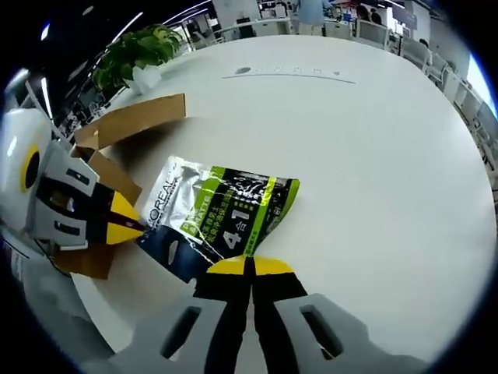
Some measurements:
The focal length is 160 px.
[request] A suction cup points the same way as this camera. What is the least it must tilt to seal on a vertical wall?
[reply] about 58°
